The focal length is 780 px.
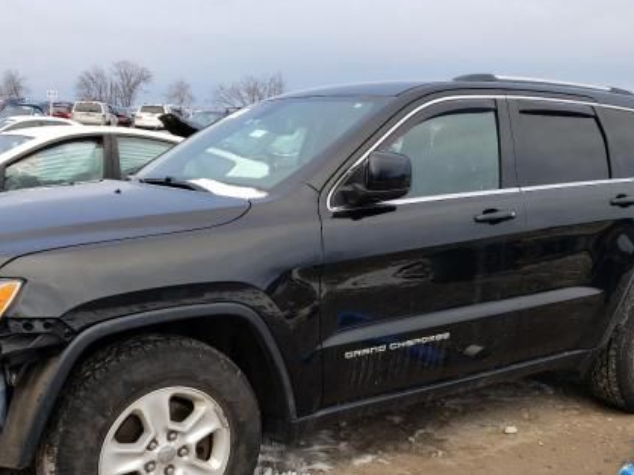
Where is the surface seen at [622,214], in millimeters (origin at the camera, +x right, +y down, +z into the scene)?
(1647, -124, 4257)

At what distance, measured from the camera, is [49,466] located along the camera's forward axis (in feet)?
8.66

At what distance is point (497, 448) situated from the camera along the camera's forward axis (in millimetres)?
4058

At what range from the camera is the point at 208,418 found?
293 centimetres

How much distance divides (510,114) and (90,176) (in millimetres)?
3830

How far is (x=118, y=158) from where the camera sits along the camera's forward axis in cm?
663

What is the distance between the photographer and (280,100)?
418cm

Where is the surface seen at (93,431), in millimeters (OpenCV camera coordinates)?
(-783, 680, 2656)

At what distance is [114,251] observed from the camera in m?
2.71

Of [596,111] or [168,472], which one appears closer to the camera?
[168,472]

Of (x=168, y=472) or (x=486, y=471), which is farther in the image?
(x=486, y=471)

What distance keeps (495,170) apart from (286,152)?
3.44ft

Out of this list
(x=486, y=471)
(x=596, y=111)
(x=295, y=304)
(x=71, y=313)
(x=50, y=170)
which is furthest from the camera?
(x=50, y=170)

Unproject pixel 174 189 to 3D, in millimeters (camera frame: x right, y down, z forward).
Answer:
(-624, -208, 3390)

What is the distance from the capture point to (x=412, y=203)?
11.3ft

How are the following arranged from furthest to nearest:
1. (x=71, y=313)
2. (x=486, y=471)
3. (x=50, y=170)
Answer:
1. (x=50, y=170)
2. (x=486, y=471)
3. (x=71, y=313)

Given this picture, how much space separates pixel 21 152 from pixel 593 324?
458cm

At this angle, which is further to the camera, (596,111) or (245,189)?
(596,111)

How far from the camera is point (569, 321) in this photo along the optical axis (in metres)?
4.07

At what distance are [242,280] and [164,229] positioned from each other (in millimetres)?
351

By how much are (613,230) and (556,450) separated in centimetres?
121

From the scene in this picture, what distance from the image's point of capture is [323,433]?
13.4ft

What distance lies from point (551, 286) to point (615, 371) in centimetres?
89
